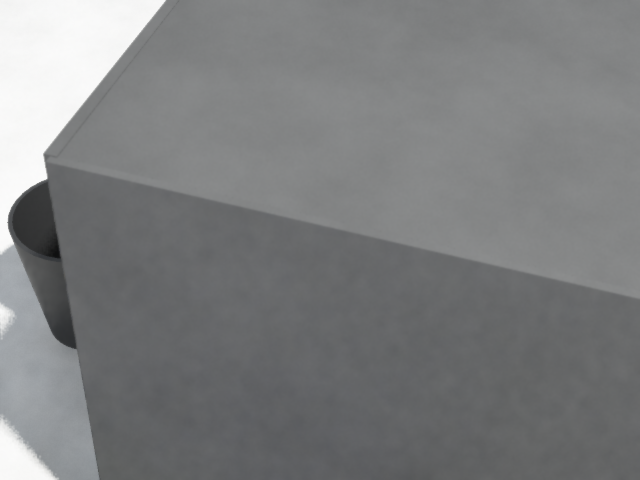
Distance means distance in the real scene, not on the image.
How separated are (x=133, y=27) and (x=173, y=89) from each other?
598 millimetres

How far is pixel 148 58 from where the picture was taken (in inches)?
15.60

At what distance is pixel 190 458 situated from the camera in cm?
45.4

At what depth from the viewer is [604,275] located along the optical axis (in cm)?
31.8

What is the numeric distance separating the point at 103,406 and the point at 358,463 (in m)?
0.13

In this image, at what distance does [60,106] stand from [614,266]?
63.1cm

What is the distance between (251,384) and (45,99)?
0.53 m

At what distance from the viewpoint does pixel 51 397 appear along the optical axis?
0.60 metres

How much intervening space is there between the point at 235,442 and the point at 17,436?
0.699 feet

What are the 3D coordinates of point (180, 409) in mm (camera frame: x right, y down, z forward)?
(-65, 79, 428)

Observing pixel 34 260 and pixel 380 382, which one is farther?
pixel 34 260

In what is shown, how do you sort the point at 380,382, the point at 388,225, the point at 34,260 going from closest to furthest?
the point at 388,225, the point at 380,382, the point at 34,260

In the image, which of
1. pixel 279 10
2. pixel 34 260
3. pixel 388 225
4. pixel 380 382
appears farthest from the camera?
pixel 34 260

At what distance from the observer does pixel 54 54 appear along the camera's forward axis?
0.90m

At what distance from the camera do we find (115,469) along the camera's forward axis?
481mm

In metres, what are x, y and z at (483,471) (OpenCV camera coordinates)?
(0.072, 0.101, 0.399)

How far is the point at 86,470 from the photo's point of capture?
56.6 cm

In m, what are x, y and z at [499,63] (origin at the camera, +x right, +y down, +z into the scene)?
(0.081, -0.080, 0.414)

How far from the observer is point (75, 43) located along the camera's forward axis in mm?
914

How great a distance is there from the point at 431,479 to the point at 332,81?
18.4cm

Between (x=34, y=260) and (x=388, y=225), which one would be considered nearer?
(x=388, y=225)

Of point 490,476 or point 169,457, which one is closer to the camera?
point 490,476

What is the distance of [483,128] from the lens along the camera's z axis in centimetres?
37.7
